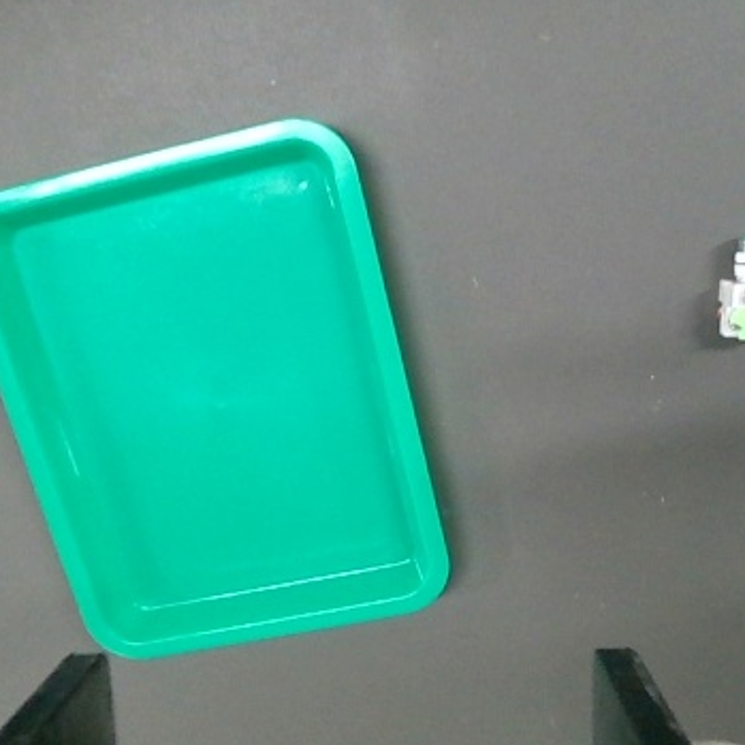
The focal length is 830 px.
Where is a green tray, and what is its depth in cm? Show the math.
Position in the image: (180, 310)
Edges: (142, 157), (259, 636)
Size in the image = sqrt((259 - 142)^2 + (636 - 157)^2) = 493 px
Physical size ≈ 32.7 cm
Distance from the camera = focal length * physical size / size in the image = 830 * 32.7 / 493 = 55.1 cm
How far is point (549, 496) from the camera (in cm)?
56.8
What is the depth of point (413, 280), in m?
0.535
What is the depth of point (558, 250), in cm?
52.5
